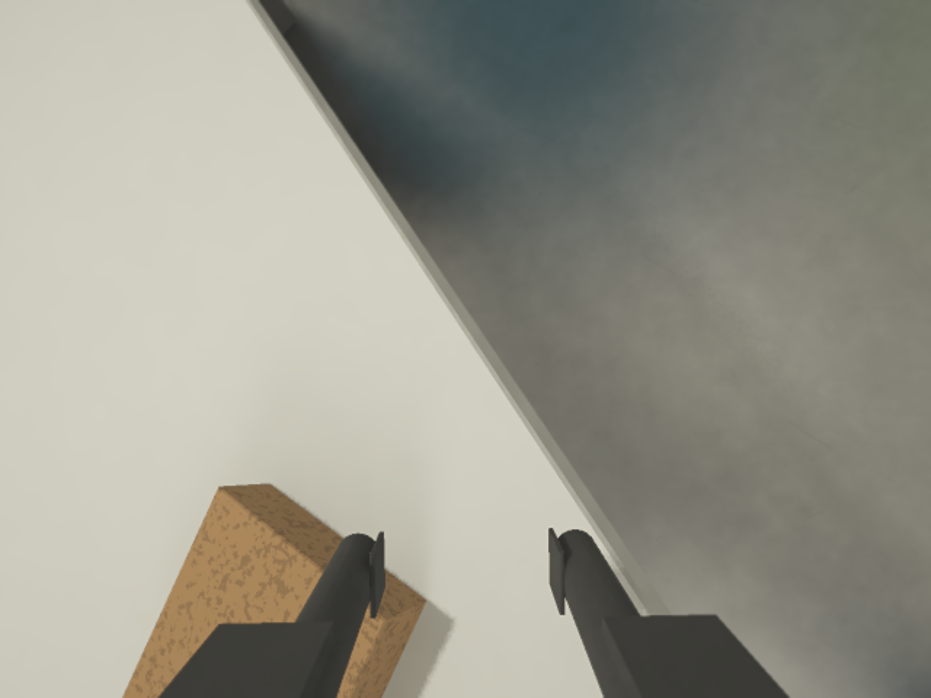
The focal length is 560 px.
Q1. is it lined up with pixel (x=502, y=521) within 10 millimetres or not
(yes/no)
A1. No

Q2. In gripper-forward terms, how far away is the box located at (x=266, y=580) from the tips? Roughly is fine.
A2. 10 centimetres

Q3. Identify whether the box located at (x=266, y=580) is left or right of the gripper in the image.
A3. Left

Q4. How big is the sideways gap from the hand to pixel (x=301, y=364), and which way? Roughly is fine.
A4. Left: 9 centimetres

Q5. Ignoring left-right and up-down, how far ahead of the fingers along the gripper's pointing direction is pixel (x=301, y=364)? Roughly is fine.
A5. 16 centimetres

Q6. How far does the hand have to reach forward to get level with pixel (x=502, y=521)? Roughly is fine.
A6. 9 centimetres

